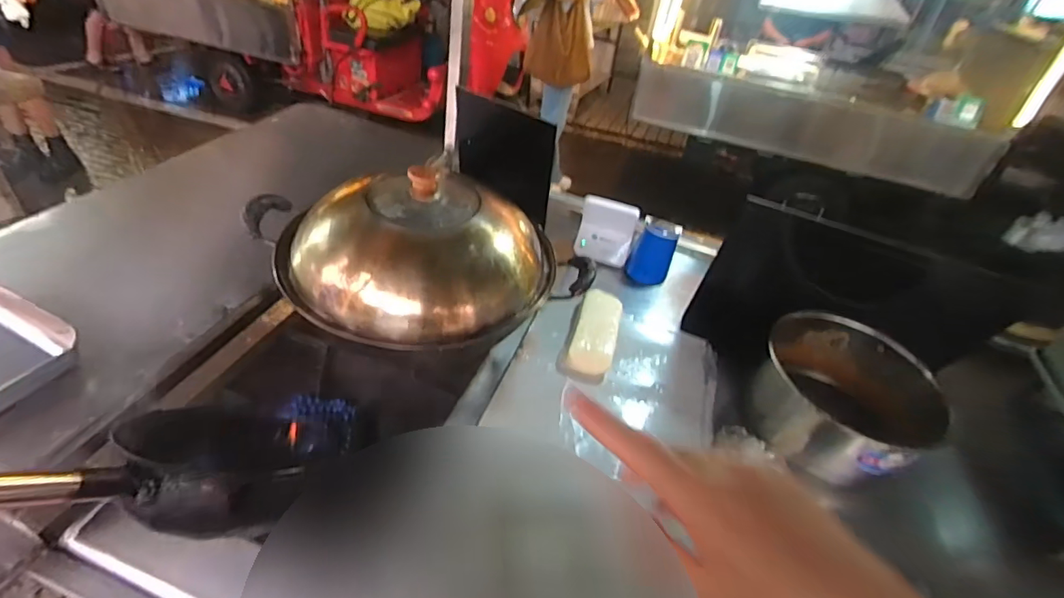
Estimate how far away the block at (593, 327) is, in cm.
85.7
